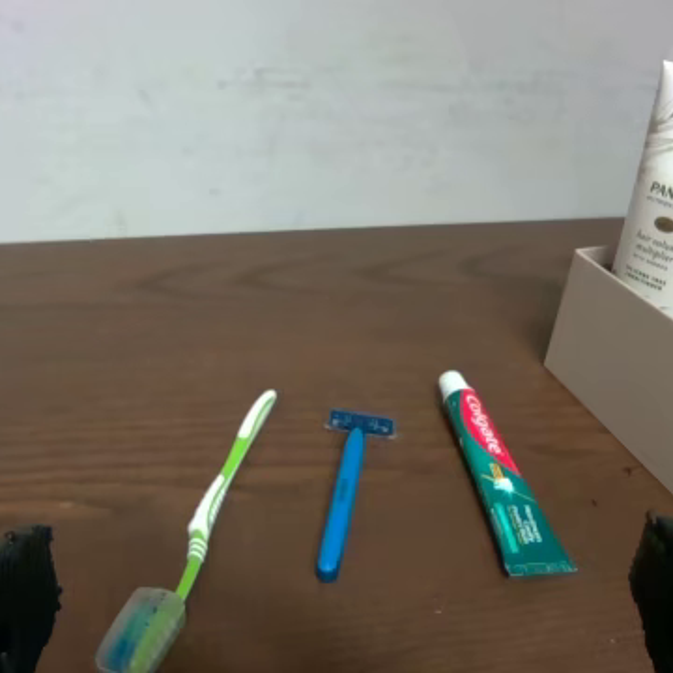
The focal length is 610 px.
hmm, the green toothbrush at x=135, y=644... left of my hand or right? Left
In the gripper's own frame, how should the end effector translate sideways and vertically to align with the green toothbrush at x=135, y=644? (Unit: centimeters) Left 7.8 centimeters, down 14.3 centimeters
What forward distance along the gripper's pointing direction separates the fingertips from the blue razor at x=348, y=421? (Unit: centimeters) 23.6 centimeters
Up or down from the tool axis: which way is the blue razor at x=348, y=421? Down
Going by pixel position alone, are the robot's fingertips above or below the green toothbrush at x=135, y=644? Above
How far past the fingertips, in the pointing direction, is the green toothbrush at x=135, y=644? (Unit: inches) 3.6 inches
